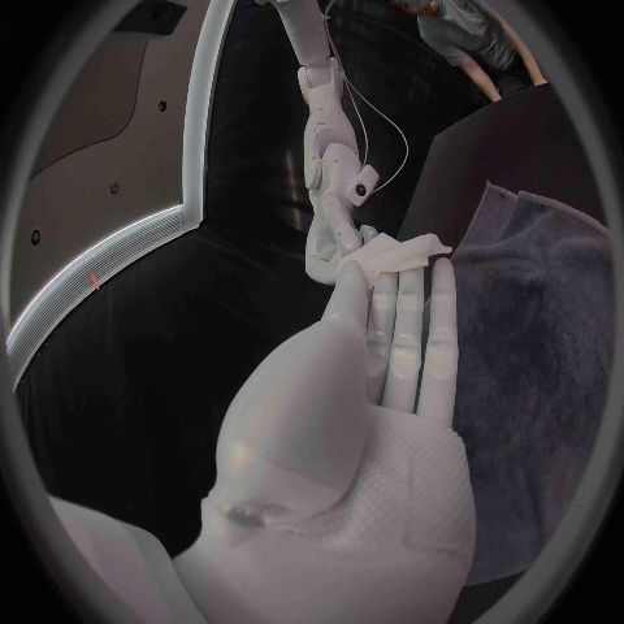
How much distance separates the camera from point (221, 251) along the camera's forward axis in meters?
1.288

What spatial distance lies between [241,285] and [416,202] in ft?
3.524

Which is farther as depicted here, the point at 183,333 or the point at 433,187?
the point at 183,333

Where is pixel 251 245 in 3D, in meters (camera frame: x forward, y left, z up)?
(1.369, 0.522, 0.452)

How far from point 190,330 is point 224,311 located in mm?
225

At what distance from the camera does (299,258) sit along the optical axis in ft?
4.266

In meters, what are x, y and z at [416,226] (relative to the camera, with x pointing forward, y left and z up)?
(0.430, -0.289, 0.196)

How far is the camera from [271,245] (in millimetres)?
1348

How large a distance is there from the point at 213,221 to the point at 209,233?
119 millimetres

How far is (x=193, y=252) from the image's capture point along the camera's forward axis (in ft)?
3.919

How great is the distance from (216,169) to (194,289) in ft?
2.899

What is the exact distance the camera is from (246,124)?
95.9 centimetres

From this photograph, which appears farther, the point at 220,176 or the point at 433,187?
the point at 220,176

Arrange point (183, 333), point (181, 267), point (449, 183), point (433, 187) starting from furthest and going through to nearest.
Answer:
point (181, 267), point (183, 333), point (433, 187), point (449, 183)

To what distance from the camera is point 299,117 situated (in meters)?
0.854

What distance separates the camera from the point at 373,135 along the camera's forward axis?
0.773 m

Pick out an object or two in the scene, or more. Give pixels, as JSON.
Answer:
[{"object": "black bench", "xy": [501, 144]}, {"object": "white folded sheet face mask", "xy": [397, 256]}, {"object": "grey cloth mat", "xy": [546, 351]}]

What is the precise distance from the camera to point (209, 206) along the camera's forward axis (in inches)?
53.95
